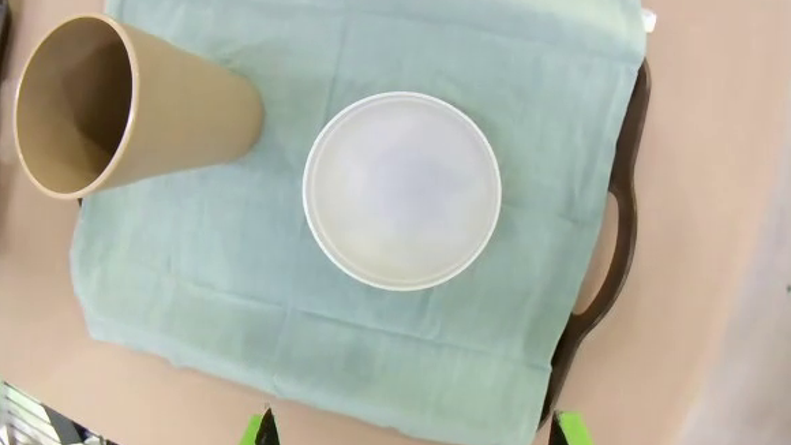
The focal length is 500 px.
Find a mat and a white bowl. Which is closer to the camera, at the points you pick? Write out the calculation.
Mat: at (374, 343), depth ≈ 35.8 cm
White bowl: at (401, 190), depth ≈ 32.0 cm
Depths: 32.0 < 35.8
Closer: white bowl
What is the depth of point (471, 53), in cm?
29.5
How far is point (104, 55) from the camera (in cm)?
21.3
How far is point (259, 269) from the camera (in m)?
0.357
